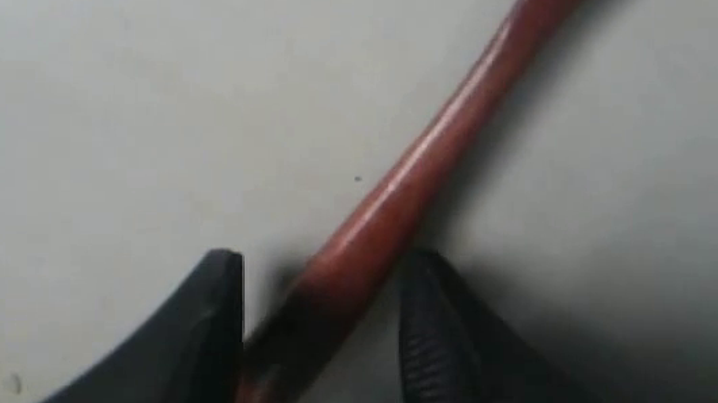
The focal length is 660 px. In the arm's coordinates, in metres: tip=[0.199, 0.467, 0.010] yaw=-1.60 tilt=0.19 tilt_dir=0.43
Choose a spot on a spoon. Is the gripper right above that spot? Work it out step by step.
Spoon: at (438, 149)
Spot straight below the gripper: (325, 297)
Offset right in the picture ≈ 0.019 m
Offset up in the picture ≈ 0.028 m
Picture right, in the arm's axes = (cos(yaw), sin(yaw)) = (cos(-1.60), sin(-1.60)) = (-0.029, -1.000)
Picture up, in the arm's axes = (-sin(yaw), cos(yaw)) = (1.000, -0.029)
Move = offset right × picture right + offset up × picture up = 0.019 × (-0.029, -1.000) + 0.028 × (1.000, -0.029) = (0.027, -0.020) m
Target = tip + move = (0.199, 0.467) + (0.027, -0.020) = (0.226, 0.447) m
Length of the move = √(0.027² + (-0.020)²) = 0.034 m
Lined up (within 0.02 m)? 0.034 ≥ 0.02, so no
